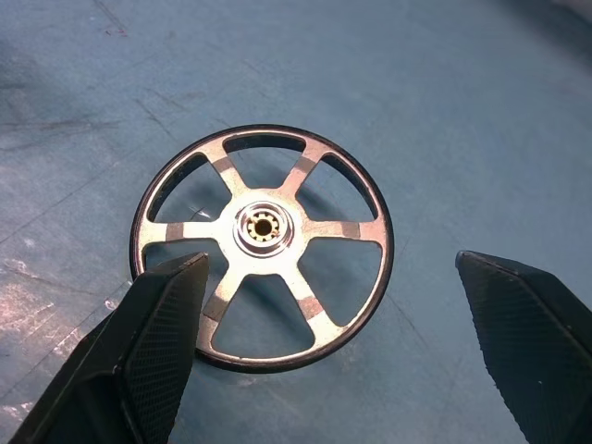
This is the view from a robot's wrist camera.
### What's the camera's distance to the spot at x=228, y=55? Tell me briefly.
193 millimeters, roughly.

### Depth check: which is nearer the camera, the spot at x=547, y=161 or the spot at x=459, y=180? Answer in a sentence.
The nearer one is the spot at x=459, y=180.

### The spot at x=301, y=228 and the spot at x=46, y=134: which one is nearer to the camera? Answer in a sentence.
The spot at x=301, y=228 is closer to the camera.

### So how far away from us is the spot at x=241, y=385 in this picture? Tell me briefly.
Maybe 121 millimeters.

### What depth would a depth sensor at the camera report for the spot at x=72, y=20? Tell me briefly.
170 millimeters from the camera.

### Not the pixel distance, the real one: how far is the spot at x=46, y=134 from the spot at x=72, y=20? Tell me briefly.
Straight line: 70 millimeters.

